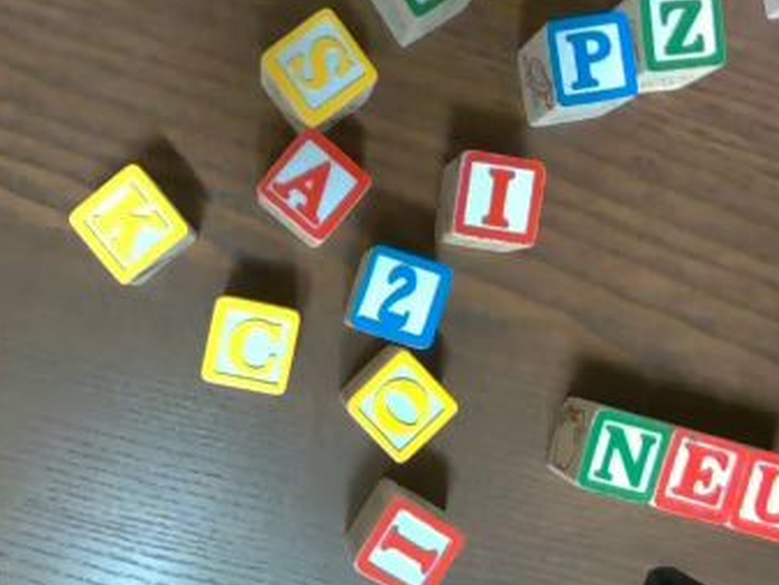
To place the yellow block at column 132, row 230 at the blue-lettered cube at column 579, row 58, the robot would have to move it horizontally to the right in the image.
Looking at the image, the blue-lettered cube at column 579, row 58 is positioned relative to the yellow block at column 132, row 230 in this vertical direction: up.
